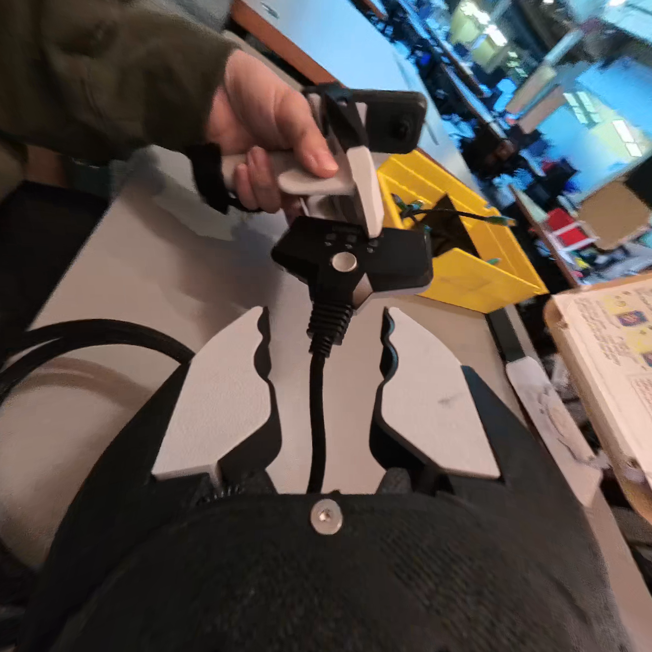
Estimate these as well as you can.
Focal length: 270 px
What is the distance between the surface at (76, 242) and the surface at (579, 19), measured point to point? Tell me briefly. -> Just about 7.49 m.
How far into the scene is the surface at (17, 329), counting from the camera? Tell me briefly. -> Roughly 0.16 m.
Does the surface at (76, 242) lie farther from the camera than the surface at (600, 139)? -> no
